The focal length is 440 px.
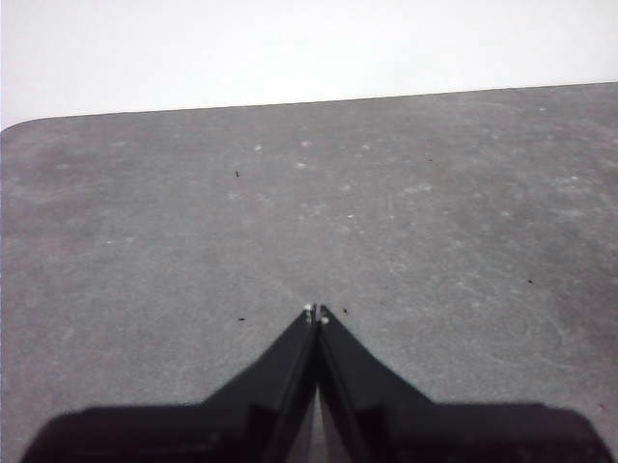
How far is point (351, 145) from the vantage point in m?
0.585

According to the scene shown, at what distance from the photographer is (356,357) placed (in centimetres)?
9.7

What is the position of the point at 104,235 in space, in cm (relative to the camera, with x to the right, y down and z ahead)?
(-19.3, 0.3, 40.1)

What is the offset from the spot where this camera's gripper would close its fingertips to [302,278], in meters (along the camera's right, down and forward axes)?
(-0.011, 0.009, 0.210)

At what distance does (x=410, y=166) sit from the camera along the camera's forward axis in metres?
0.524

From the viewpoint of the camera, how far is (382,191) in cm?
47.0

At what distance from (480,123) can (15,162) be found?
0.630 m

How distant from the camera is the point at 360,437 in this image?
0.232 feet

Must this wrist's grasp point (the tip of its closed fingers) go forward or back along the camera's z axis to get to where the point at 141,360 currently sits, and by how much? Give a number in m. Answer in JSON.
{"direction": "forward", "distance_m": 0.144}

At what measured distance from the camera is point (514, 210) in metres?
0.431

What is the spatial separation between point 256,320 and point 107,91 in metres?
0.577

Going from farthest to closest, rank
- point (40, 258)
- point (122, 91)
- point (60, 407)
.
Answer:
point (122, 91) → point (40, 258) → point (60, 407)

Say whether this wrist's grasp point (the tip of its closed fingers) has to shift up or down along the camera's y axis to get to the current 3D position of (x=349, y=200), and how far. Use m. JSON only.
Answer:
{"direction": "up", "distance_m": 0.060}

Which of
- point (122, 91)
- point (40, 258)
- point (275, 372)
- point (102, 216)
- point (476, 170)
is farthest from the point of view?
point (122, 91)

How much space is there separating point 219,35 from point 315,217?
0.424 metres

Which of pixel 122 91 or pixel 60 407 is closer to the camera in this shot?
pixel 60 407

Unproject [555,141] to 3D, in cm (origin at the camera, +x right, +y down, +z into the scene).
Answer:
(31.6, -12.0, 58.3)

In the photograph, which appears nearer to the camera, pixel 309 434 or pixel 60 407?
pixel 309 434

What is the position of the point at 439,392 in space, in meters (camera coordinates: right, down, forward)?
(0.071, 0.092, 0.253)

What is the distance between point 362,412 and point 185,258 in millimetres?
320

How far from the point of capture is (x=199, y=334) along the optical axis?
11.60 inches

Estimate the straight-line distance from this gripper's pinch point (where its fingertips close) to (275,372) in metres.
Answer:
0.044

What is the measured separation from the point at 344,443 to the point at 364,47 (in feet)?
2.422

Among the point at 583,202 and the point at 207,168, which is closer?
the point at 583,202

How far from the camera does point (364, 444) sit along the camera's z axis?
69 mm

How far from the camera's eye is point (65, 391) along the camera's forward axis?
258 millimetres

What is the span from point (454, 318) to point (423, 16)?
0.593 metres
